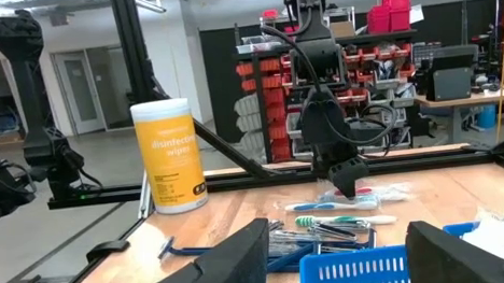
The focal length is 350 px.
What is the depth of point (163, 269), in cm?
48.0
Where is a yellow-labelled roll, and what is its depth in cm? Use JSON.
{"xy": [164, 123], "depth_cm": 62.7}
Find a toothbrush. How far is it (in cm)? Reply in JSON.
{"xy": [305, 221], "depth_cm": 55.8}
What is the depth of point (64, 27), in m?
4.887
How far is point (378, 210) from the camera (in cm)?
58.7
